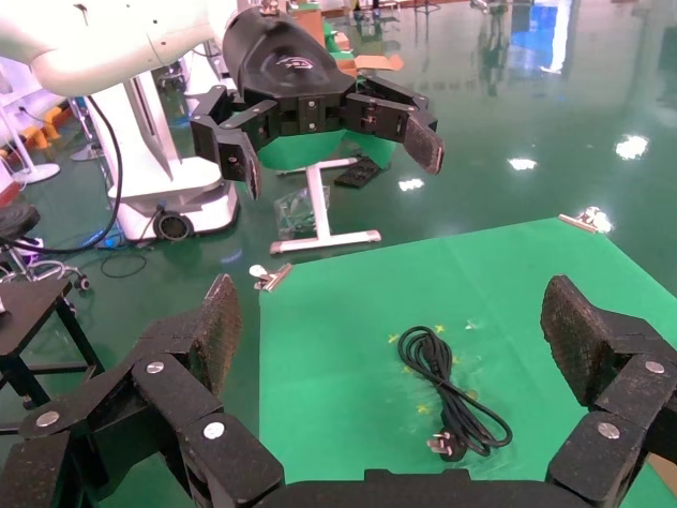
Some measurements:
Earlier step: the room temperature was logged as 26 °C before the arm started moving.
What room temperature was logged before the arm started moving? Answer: The logged room temperature was 26 °C.
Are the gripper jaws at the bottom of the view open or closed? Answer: They are open.
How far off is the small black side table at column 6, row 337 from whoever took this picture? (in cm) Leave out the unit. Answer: 113.3
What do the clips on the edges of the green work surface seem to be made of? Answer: Shiny metal.
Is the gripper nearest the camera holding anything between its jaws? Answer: No, it's empty.
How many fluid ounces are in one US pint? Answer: 16 US fluid ounces.
